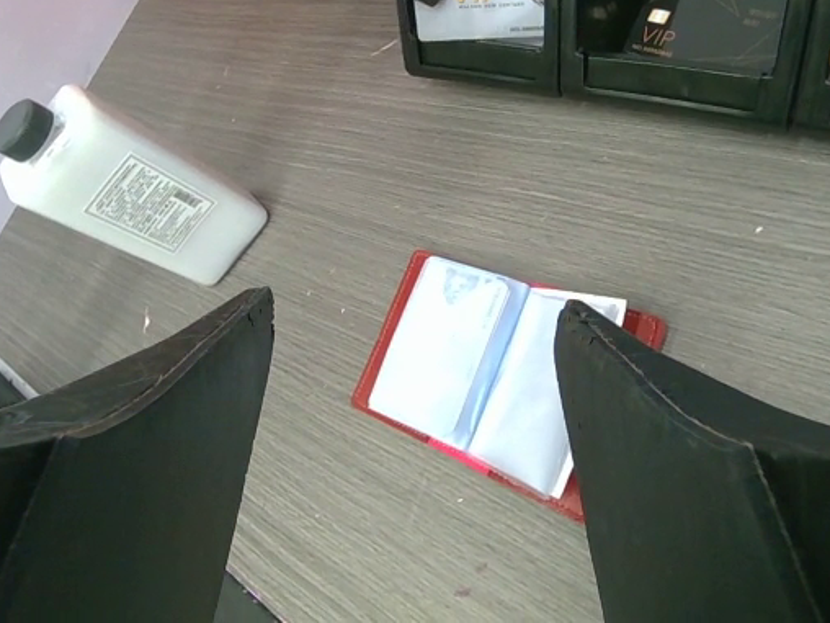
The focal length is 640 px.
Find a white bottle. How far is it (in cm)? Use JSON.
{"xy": [80, 165], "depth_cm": 37.5}
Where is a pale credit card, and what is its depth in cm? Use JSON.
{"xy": [494, 0], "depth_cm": 37.4}
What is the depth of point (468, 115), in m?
0.431
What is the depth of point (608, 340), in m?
0.112
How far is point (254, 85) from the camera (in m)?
0.571
